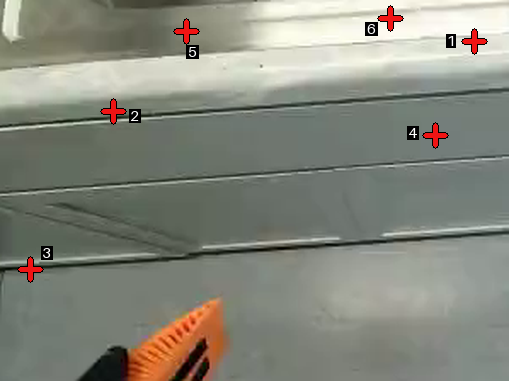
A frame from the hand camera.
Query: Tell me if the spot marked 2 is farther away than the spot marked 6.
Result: Yes
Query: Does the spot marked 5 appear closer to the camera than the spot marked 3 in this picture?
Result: Yes
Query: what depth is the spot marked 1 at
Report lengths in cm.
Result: 26.8
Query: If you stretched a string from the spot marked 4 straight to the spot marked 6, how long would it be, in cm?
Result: 13.2
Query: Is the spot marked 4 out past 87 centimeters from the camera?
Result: No
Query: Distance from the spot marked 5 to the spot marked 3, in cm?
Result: 115.3
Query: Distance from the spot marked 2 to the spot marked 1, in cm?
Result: 27.5
